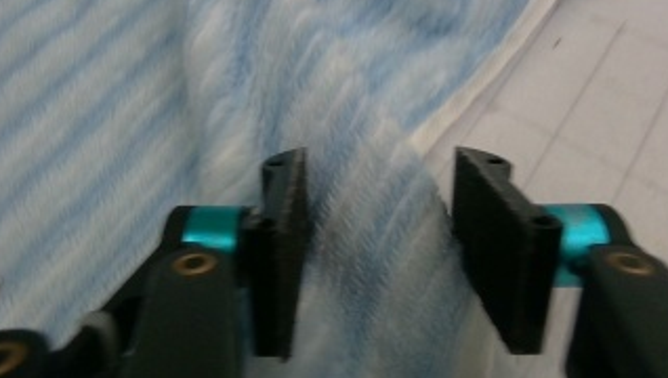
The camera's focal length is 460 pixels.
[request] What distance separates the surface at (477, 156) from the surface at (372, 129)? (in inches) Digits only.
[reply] 0.9
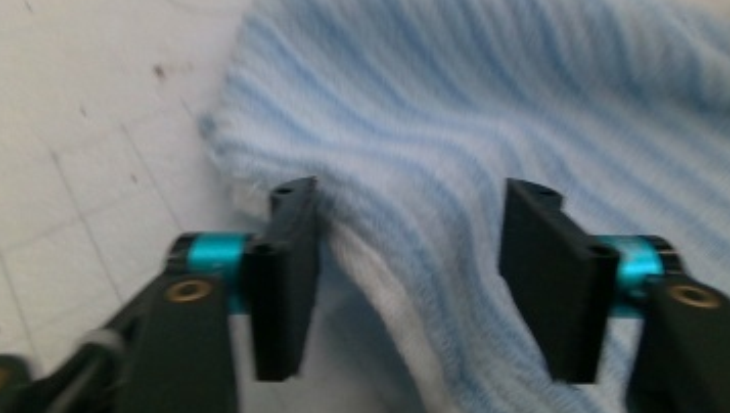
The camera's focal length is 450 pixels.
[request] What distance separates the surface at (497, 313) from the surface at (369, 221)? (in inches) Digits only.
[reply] 1.4
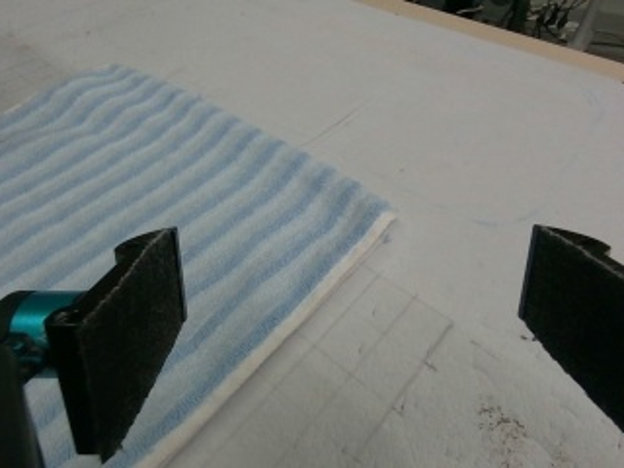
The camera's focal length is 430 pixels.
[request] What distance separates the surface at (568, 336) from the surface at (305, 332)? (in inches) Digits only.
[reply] 4.6
